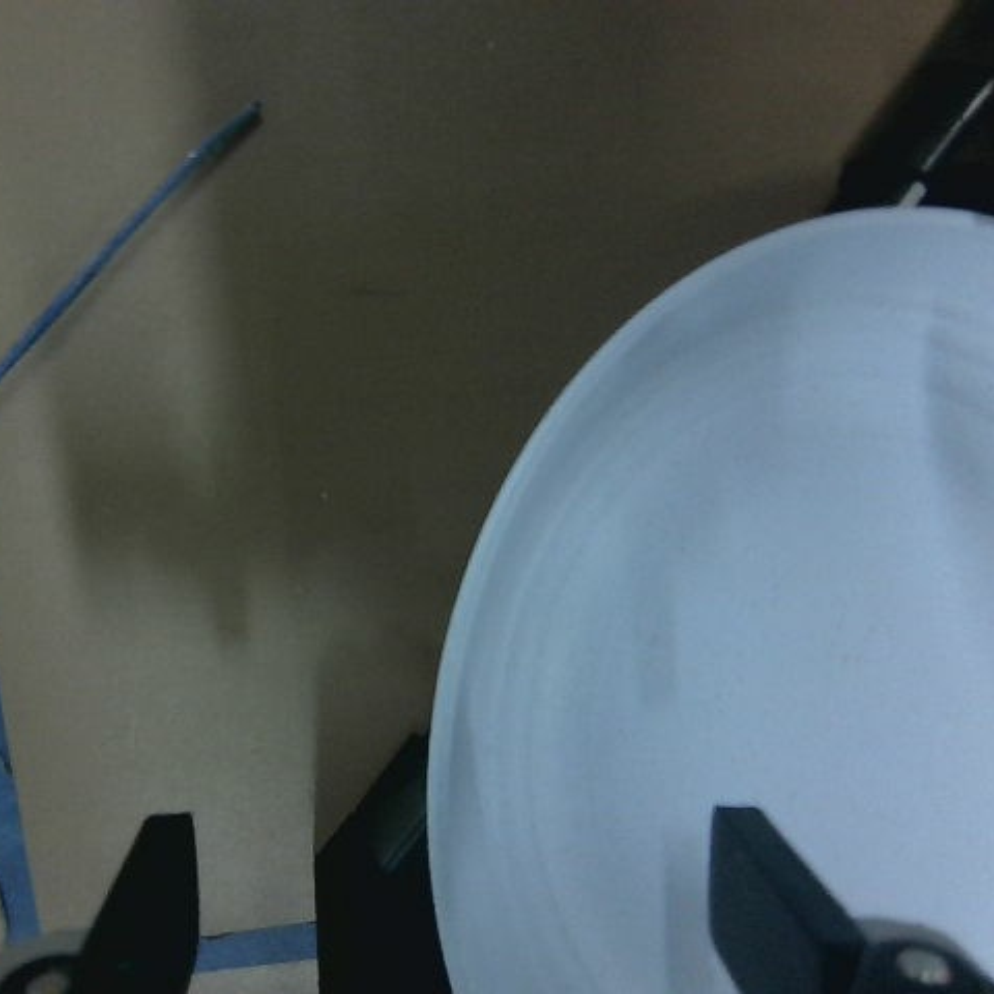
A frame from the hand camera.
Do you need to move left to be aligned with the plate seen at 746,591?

Nope.

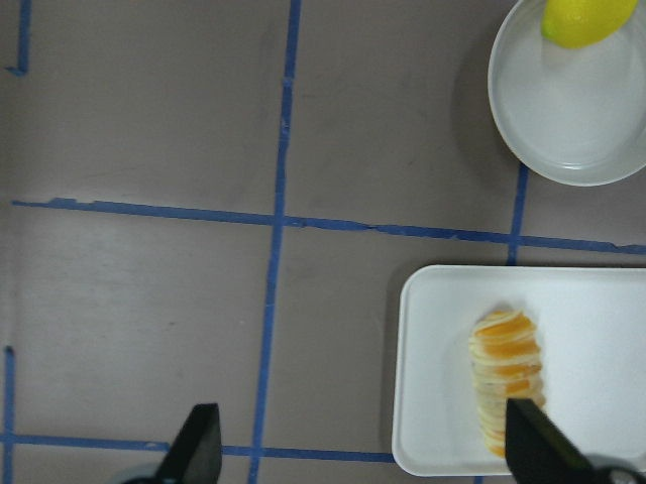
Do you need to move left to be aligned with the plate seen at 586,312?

Nope.

